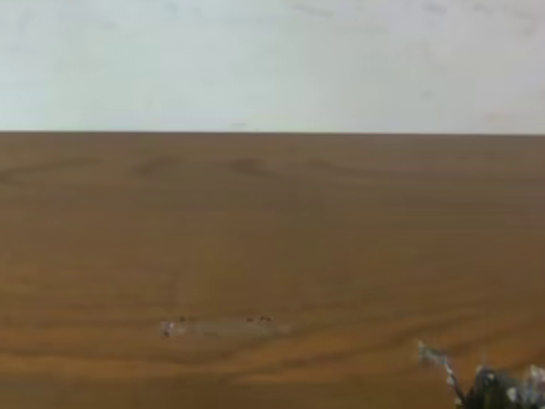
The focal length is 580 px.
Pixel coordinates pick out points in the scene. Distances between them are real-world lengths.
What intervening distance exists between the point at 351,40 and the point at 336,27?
0.066ft

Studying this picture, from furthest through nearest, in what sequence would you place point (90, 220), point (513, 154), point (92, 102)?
1. point (513, 154)
2. point (92, 102)
3. point (90, 220)

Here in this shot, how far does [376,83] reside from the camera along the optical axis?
631mm

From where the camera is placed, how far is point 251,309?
378 millimetres

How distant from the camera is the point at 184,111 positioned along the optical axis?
606 millimetres

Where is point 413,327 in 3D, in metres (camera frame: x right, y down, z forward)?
(0.086, 0.078, 0.386)

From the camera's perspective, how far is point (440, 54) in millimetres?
628

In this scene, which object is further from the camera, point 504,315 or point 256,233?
point 256,233

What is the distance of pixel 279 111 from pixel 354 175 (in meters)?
0.115

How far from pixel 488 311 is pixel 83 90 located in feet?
1.357

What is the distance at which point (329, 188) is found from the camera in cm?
53.9

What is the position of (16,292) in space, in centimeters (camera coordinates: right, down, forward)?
(-16.8, 5.8, 35.8)

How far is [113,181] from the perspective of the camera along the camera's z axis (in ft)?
1.662

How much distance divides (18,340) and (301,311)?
7.03 inches

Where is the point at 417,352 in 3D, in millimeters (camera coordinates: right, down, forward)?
(84, 89, 366)

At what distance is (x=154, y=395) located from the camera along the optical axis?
0.303 m

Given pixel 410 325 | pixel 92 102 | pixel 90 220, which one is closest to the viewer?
pixel 410 325

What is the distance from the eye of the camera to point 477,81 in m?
0.651

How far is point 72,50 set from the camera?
21.71 inches

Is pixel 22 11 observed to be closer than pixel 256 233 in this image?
No

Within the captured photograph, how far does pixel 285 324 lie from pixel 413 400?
0.278 feet

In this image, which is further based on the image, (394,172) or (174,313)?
(394,172)

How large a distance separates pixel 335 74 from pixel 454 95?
5.16 inches
